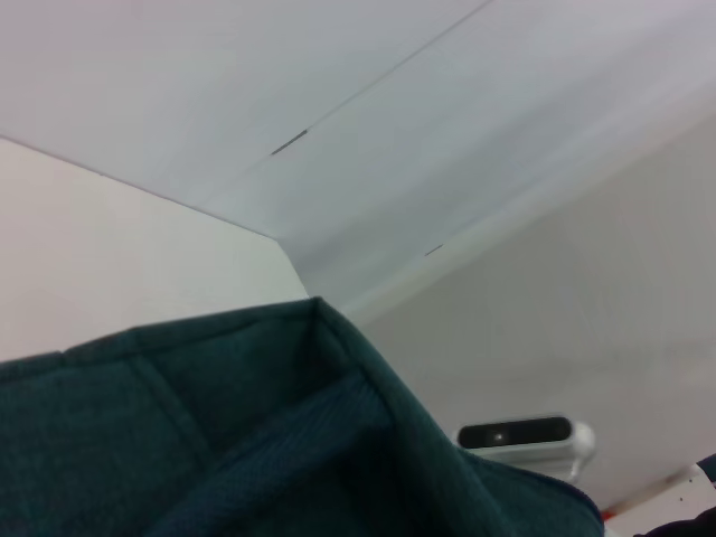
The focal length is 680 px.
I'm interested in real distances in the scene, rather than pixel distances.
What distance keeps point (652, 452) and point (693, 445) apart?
0.083 metres

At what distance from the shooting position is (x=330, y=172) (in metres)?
0.779

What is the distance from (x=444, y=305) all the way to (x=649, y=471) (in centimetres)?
56.9

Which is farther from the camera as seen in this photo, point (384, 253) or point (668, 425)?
point (668, 425)

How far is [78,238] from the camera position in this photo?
0.476 metres

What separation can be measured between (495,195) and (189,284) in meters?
0.723

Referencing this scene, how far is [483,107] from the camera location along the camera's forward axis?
81.8 centimetres

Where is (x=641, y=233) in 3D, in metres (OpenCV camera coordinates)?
(0.628, -0.083, 1.486)

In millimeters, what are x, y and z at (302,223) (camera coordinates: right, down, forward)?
(-63, -63, 882)

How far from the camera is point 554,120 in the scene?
3.220ft

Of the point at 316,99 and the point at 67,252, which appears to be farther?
the point at 316,99

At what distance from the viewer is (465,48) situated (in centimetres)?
66.3

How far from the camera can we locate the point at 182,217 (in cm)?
66.4

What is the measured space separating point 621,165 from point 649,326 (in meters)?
0.355

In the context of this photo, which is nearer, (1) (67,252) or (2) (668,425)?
(1) (67,252)

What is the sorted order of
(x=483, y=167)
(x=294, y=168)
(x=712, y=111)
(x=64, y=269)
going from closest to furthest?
(x=64, y=269) → (x=294, y=168) → (x=483, y=167) → (x=712, y=111)

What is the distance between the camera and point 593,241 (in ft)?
4.950

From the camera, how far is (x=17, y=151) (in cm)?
46.8

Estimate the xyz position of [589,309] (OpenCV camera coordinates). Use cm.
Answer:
(52.6, 8.4, 151.6)

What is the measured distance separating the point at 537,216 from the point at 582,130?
16.91 inches

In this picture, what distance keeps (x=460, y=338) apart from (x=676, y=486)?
22.86 inches

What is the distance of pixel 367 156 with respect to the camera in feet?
2.570

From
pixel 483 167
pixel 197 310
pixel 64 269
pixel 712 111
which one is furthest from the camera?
pixel 712 111
